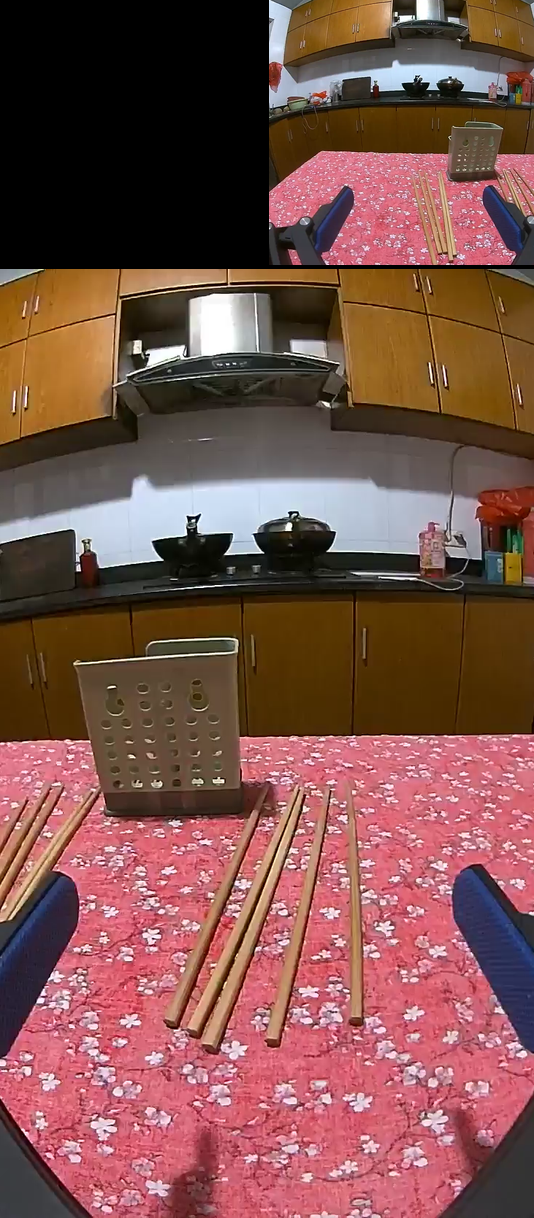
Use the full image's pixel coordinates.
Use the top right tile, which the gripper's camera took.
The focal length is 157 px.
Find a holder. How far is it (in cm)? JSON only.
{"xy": [474, 151], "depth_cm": 36.9}
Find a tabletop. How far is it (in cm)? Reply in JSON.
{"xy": [369, 172], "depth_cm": 43.6}
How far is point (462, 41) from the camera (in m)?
1.70
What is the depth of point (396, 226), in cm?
24.9
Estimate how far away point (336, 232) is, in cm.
7.1
